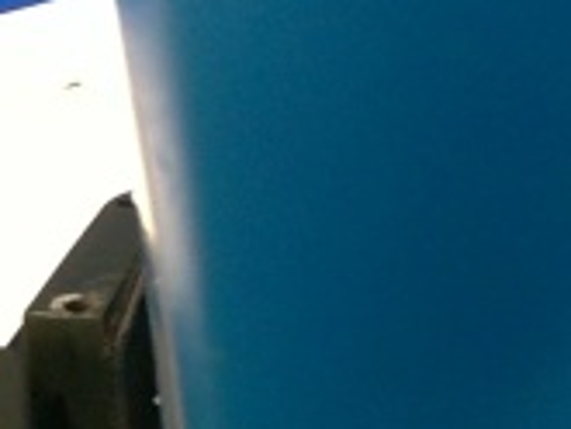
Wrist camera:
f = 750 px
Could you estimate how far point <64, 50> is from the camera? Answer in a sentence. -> The camera sees point <64, 50> at a depth of 11.8 inches.
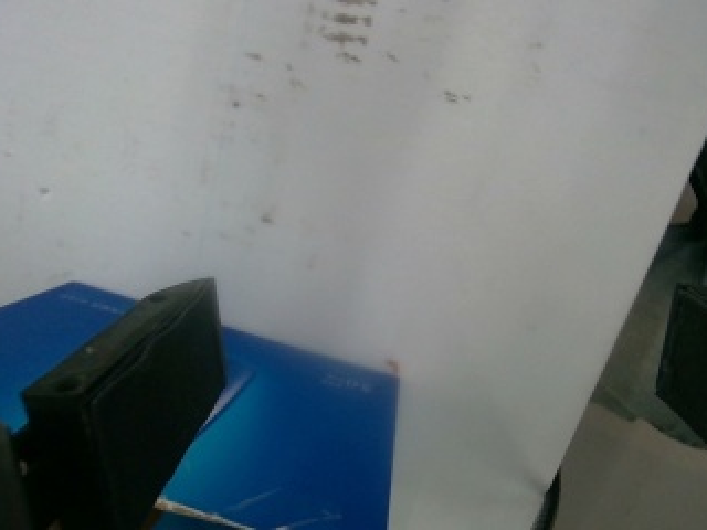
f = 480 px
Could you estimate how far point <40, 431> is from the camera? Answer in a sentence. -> The camera sees point <40, 431> at a depth of 2.5 inches.
